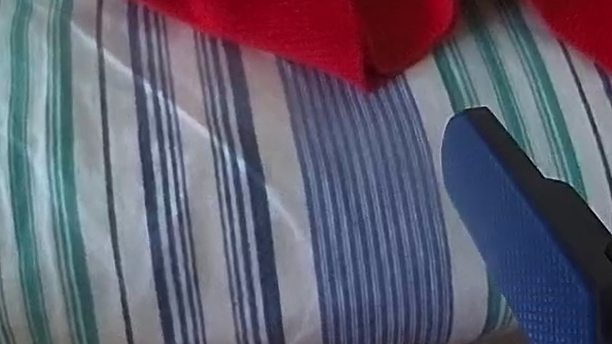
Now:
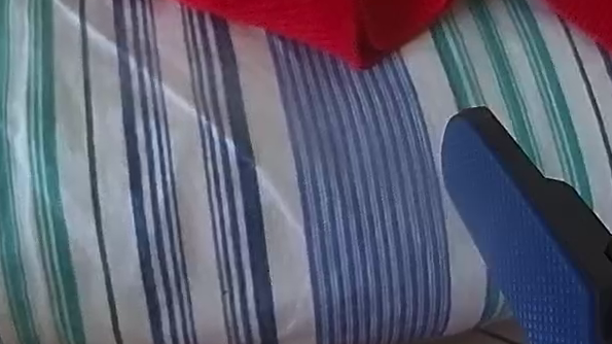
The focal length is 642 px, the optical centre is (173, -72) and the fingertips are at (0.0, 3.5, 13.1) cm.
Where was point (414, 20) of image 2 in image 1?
[417, 44]
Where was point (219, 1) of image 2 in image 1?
[230, 27]
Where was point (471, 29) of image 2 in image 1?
[473, 52]
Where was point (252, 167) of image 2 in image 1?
[262, 185]
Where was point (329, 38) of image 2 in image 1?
[336, 62]
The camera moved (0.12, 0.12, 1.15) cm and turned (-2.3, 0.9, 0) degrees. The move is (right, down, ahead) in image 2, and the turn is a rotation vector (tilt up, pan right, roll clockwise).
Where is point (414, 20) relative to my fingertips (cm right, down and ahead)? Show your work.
Same point in image 1: (417, 44)
Lens distortion: too large to triangulate
Estimated depth ≈ 23.8 cm
Right of the camera ≈ 9.5 cm
Down from the camera ≈ 3.6 cm
Offset = (right, down, depth) − fingertips = (9.5, 3.6, 23.8) − (0.0, 3.5, 13.1) = (9.5, 0.1, 10.7) cm
Between the fingers? no
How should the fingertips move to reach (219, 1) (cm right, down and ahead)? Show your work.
Same point in image 1: (230, 27)
Lens distortion: small
Without the rotation = (230, 27) rotated by (2.3, -0.9, 0) degrees = (220, 1)
Disparity in x = 220 − 219 = 1 px, too small to triangulate
Estimated depth ≈ 24.4 cm
Right of the camera = (x − centre x) × depth / focal length = (219 − 173) × 24.4 / 642 = 1.7 cm
Down from the camera = (y − centre y) × depth / focal length = (1 − (-72)) × 24.4 / 642 = 2.8 cm
Offset = (right, down, depth) − fingertips = (1.7, 2.8, 24.4) − (0.0, 3.5, 13.1) = (1.7, -0.7, 11.3) cm
Between the fingers? no
